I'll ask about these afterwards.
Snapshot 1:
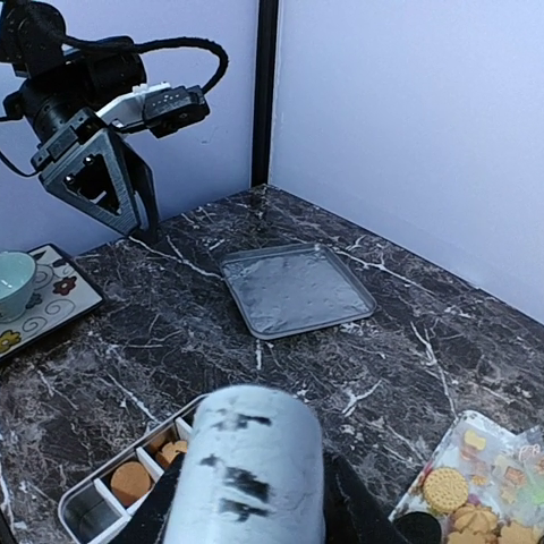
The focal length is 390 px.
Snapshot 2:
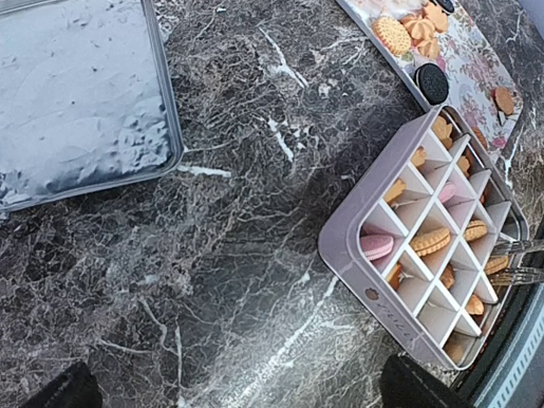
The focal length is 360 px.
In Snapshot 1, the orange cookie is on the right.
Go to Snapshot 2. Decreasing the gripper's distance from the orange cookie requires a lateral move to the right.
